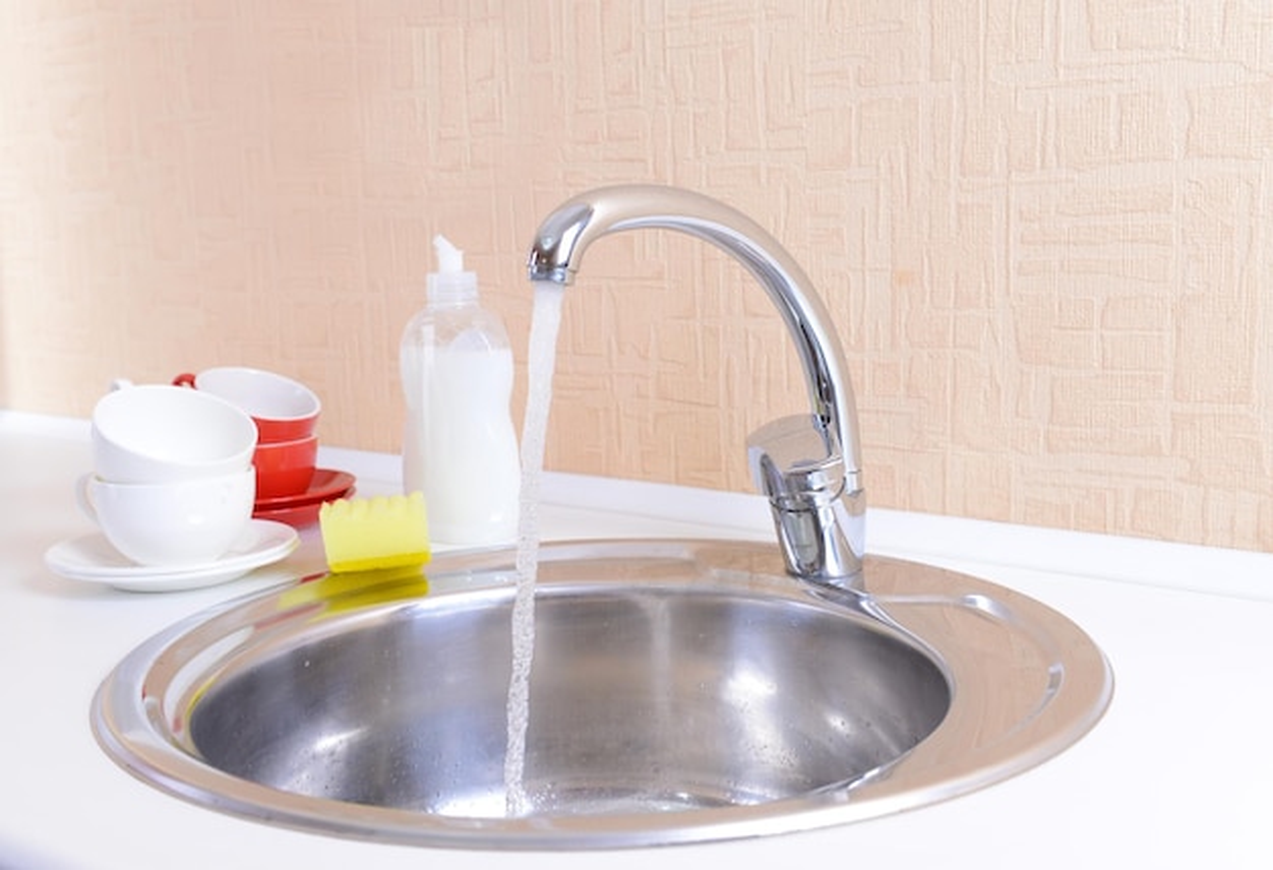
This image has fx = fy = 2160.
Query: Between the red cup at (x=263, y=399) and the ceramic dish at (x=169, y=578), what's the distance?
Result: 24.2 centimeters
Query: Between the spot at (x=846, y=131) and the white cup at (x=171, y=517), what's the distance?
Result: 47.2 centimeters
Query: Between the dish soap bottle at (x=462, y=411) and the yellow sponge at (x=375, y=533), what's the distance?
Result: 10.7 centimeters
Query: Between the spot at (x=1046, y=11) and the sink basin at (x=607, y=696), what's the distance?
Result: 48.4 centimeters
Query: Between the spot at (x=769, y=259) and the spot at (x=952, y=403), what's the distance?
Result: 16.5 centimeters
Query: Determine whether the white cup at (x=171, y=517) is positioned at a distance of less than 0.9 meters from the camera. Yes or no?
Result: no
